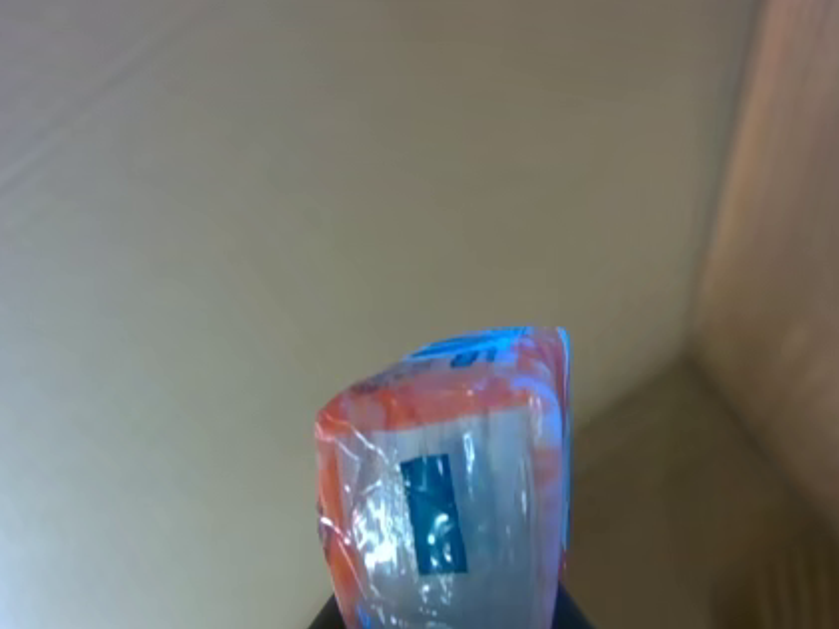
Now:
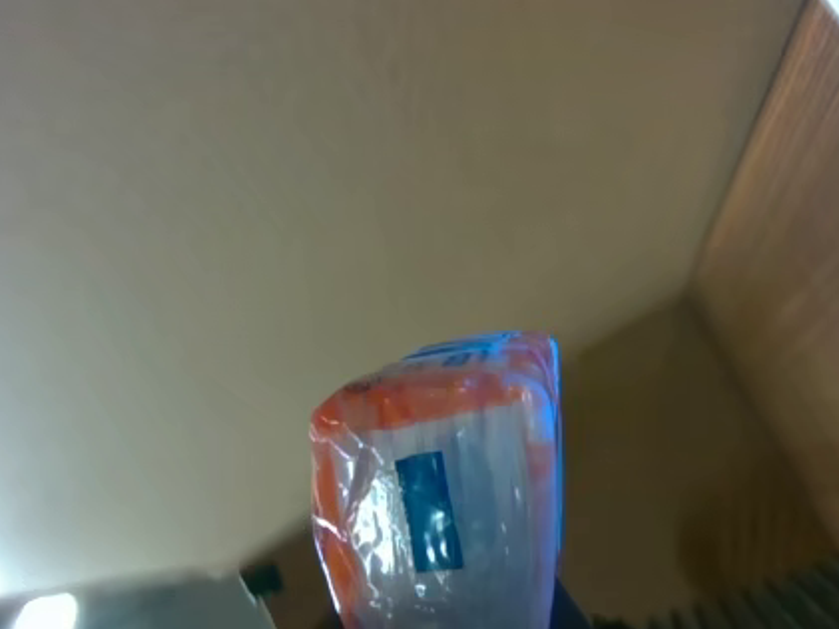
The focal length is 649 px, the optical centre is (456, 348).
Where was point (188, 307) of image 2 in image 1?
[151, 360]
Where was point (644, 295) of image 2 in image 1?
[642, 355]
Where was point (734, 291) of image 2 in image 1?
[734, 335]
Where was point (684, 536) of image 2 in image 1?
[719, 613]
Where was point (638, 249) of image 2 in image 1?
[630, 299]
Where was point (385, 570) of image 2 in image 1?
moved
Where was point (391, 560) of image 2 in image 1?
moved
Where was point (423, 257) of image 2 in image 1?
[405, 303]
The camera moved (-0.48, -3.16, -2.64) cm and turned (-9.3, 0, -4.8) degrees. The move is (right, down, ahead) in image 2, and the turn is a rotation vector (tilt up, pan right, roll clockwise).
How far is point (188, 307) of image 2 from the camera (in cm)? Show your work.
Same point in image 1: (151, 360)
Lens distortion: small
With the camera's turn undone = (151, 360) rotated by (9.3, 0, 4.8) degrees = (151, 228)
Disparity in y = 228 − 307 = -79 px
Pixels from centre = 228 − 348 = -120 px
Depth = (focal length × move down − pixels from centre × move ahead) / disparity = (649 × (-3.16) − (-120) × (-2.64)) / (-79) = (-2050.84 − 316.8) / (-79) = -2367.64 / (-79) = 30.0 cm
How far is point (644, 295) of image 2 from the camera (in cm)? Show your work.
Same point in image 1: (642, 355)
Lens distortion: small
With the camera's turn undone = (642, 355) rotated by (9.3, 0, 4.8) degrees = (647, 265)
Disparity in y = 265 − 295 = -30 px
Pixels from centre = 265 − 348 = -83 px
Depth = (focal length × move down − pixels from centre × move ahead) / disparity = (649 × (-3.16) − (-83) × (-2.64)) / (-30) = (-2050.84 − 219.12) / (-30) = -2269.96 / (-30) = 75.7 cm
